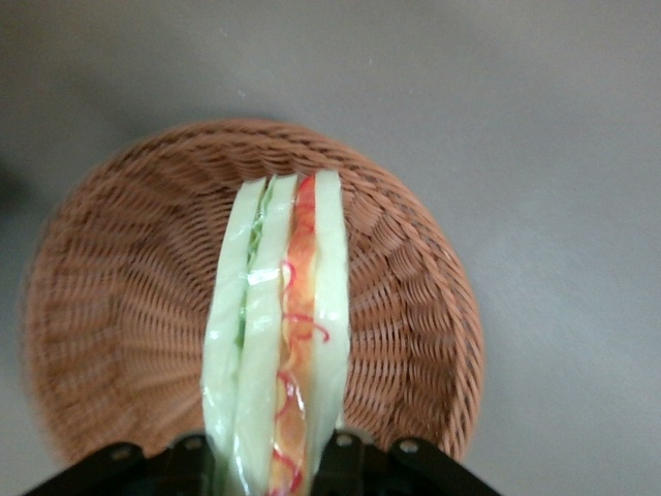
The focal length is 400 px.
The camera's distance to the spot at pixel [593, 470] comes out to 290 millimetres.
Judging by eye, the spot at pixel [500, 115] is 271 millimetres from the camera.
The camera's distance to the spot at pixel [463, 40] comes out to 268 millimetres.
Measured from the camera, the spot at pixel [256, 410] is 110 millimetres away.
